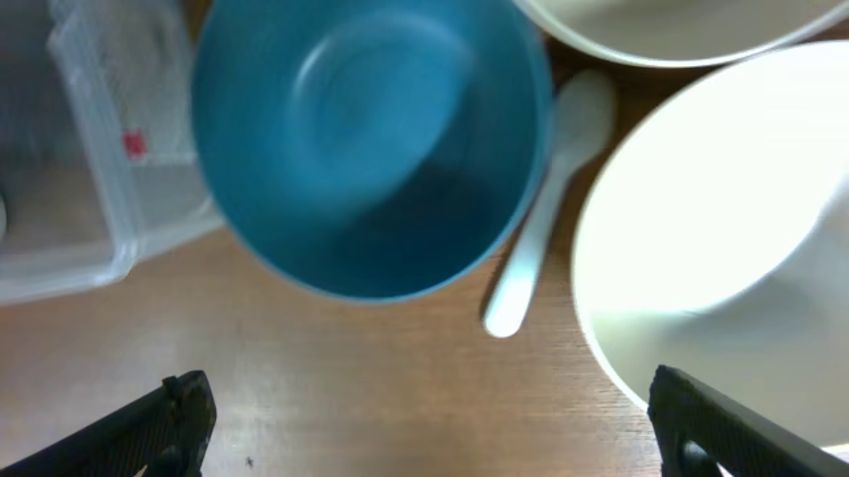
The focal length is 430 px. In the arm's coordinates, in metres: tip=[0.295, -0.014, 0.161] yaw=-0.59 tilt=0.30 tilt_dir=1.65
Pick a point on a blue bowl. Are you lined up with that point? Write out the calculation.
Blue bowl: pixel (373, 100)
Spot straight below the gripper: (464, 272)
Offset right in the picture ≈ -0.061 m
Offset up in the picture ≈ 0.082 m
Picture right, in the arm's axes = (cos(yaw), sin(yaw)) = (cos(-0.59), sin(-0.59)) = (0.831, -0.556)
Picture up, in the arm's axes = (-sin(yaw), cos(yaw)) = (0.556, 0.831)
Move = offset right × picture right + offset up × picture up = -0.061 × (0.831, -0.556) + 0.082 × (0.556, 0.831) = (-0.005, 0.102) m
New position = tip + move = (0.295, -0.014) + (-0.005, 0.102) = (0.290, 0.088) m
Length of the move = √((-0.005)² + 0.102²) = 0.102 m
Lined up (within 0.02 m)? 0.102 ≥ 0.02, so no
